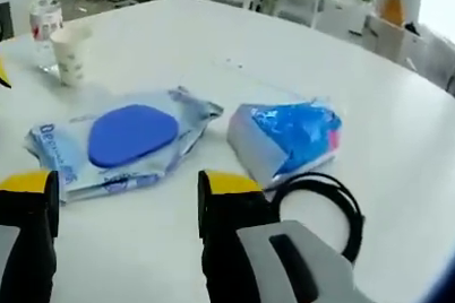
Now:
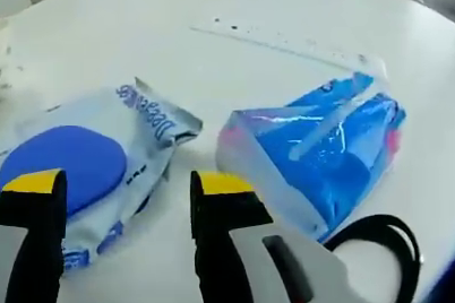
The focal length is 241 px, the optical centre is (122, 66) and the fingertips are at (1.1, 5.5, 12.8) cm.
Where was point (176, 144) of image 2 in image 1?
[209, 118]
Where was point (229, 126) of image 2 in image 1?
[238, 113]
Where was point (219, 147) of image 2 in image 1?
[230, 125]
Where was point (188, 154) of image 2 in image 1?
[211, 131]
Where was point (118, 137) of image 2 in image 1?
[172, 114]
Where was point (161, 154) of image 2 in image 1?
[200, 123]
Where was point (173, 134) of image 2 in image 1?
[208, 113]
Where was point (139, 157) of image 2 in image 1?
[186, 126]
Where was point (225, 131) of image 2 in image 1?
[235, 116]
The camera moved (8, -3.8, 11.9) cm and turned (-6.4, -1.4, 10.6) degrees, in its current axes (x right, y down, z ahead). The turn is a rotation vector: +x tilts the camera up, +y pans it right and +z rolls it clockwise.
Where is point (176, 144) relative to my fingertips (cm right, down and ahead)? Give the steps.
In image 1: (209, 118)
Lens distortion: small
With the camera's turn undone = (209, 118) rotated by (6.4, 1.4, -10.6) degrees = (220, 74)
Parallax in y = 74 − 144 = -70 px
Pixels from centre = 74 − 66 = 8 px
Depth = (focal length × move down − pixels from centre × move ahead) ÷ parallax = (241 × (-3.8) − 8 × 11.9) ÷ (-70) = (-915.8 − 95.2) ÷ (-70) = -1011 ÷ (-70) = 14.4 cm
Right of the camera ≈ 3.4 cm
Down from the camera ≈ 4.9 cm
Offset = (right, down, depth) − fingertips = (3.4, 4.9, 14.4) − (1.1, 5.5, 12.8) = (2.3, -0.6, 1.6) cm
Between the fingers? no
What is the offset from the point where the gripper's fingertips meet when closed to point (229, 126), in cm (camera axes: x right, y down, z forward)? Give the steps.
In image 1: (238, 113)
Lens distortion: large, but it mostly cancels out here
With the camera's turn undone = (238, 113) rotated by (6.4, 1.4, -10.6) degrees = (248, 64)
Parallax in y = 64 − 126 = -62 px
Pixels from centre = 64 − 66 = -2 px
Depth = (focal length × move down − pixels from centre × move ahead) ÷ parallax = (241 × (-3.8) − (-2) × 11.9) ÷ (-62) = (-915.8 − (-23.8)) ÷ (-62) = -892 ÷ (-62) = 14.4 cm
Right of the camera ≈ 7.1 cm
Down from the camera ≈ 4.0 cm
Offset = (right, down, depth) − fingertips = (7.1, 4.0, 14.4) − (1.1, 5.5, 12.8) = (6.0, -1.5, 1.6) cm
Between the fingers? no
